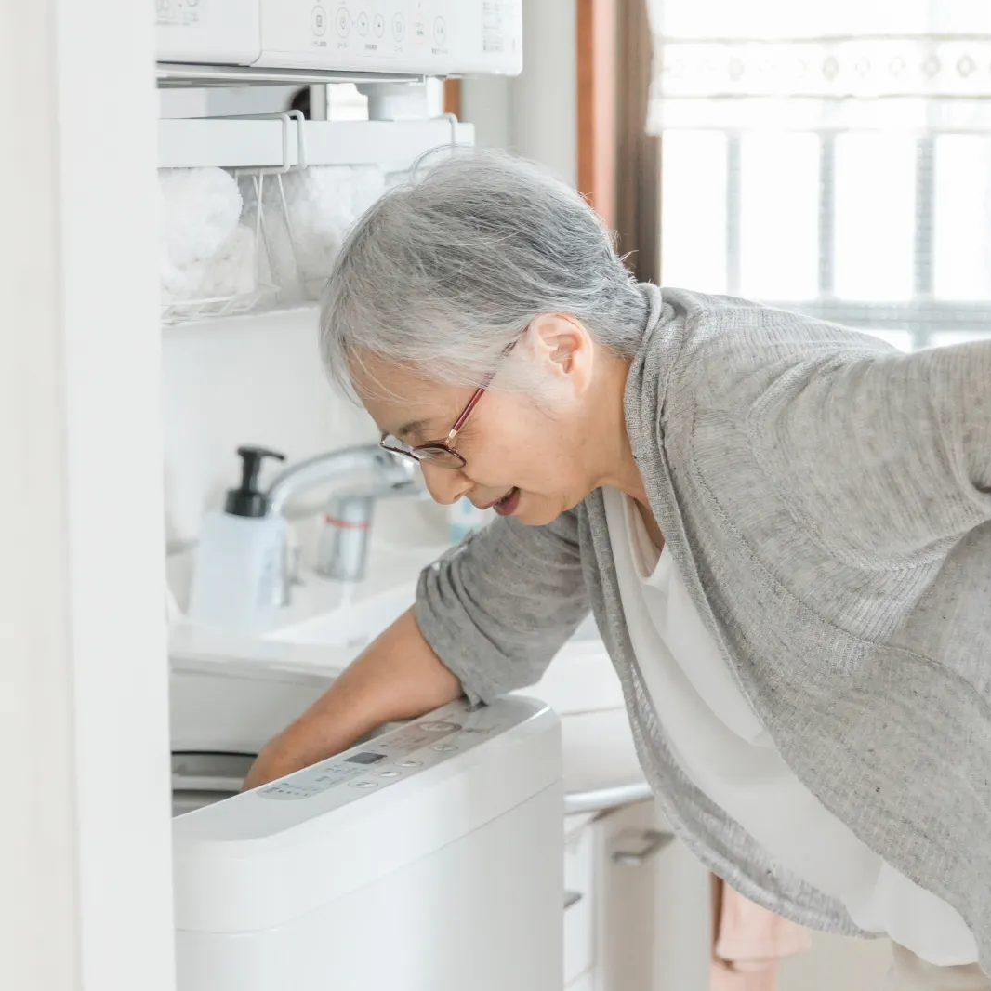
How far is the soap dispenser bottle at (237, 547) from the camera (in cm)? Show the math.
Opposite edges: (240, 446), (240, 626)
Actual span ≈ 19.9 cm
Span in pixels = 626 - 446 = 180 px
Focal length ≈ 1780 px
Depth = focal length * actual span / span in pixels = 1780 * 19.9 / 180 = 196.8 cm
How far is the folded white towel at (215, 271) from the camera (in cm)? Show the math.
Opposite edges: (163, 264), (257, 264)
Actual span ≈ 7.6 cm
Span in pixels = 257 - 163 = 94 px
Depth = focal length * actual span / span in pixels = 1780 * 7.6 / 94 = 143.9 cm
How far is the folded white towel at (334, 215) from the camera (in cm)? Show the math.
Opposite edges: (318, 166), (318, 289)
Actual span ≈ 10.3 cm
Span in pixels = 289 - 166 = 123 px
Depth = focal length * actual span / span in pixels = 1780 * 10.3 / 123 = 149.1 cm
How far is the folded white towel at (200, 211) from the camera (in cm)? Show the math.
Opposite edges: (191, 167), (191, 265)
Actual span ≈ 7.5 cm
Span in pixels = 265 - 167 = 98 px
Depth = focal length * actual span / span in pixels = 1780 * 7.5 / 98 = 136.2 cm
